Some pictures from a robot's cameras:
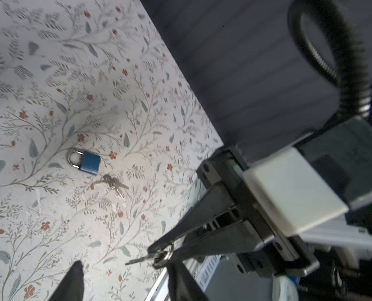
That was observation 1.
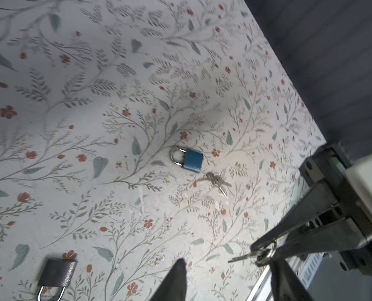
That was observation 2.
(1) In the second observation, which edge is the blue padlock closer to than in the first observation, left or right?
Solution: right
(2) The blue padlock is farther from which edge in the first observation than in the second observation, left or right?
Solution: right
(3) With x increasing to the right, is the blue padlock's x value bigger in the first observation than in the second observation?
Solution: no
